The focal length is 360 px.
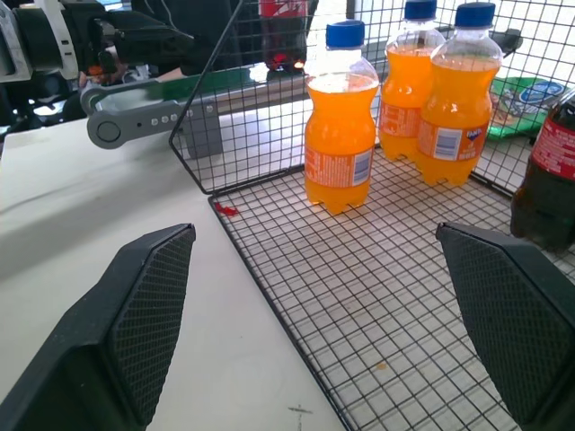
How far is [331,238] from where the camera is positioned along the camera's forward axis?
316 mm

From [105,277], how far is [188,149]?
0.394 meters

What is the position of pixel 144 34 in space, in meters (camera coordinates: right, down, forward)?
(-0.130, -0.167, 0.326)

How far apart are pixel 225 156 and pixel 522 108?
399 millimetres

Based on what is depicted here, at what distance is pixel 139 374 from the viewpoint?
64 millimetres

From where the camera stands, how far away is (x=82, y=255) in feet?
1.033

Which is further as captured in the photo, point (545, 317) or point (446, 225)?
point (446, 225)

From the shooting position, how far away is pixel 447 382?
208 mm

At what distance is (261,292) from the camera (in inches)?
10.50

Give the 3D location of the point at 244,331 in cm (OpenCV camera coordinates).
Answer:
(-2.7, 8.0, 24.3)

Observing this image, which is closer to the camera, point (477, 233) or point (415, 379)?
point (477, 233)

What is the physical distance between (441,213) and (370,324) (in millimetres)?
150

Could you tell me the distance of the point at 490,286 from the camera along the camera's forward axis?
77 millimetres

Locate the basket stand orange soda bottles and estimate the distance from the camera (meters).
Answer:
(339, 136), 0.292 meters

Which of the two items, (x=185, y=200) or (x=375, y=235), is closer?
(x=375, y=235)

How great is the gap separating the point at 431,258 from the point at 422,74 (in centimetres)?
18.7

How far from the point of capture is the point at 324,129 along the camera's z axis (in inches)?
11.55

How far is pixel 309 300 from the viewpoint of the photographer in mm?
261
